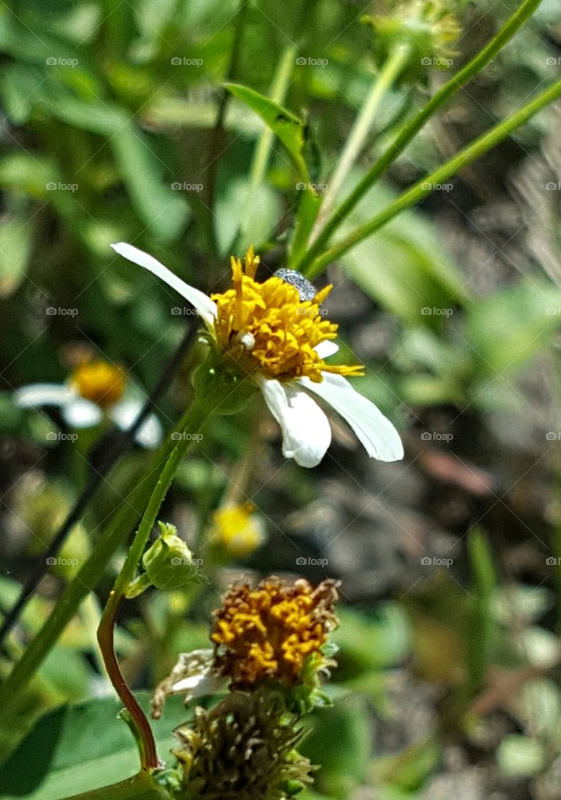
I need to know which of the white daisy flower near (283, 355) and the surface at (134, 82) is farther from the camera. The surface at (134, 82).
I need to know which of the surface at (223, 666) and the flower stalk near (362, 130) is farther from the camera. The flower stalk near (362, 130).
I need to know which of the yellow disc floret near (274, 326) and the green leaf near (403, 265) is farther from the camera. The green leaf.
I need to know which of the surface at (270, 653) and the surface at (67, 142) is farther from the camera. The surface at (67, 142).
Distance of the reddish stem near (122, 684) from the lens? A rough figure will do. 10 centimeters.
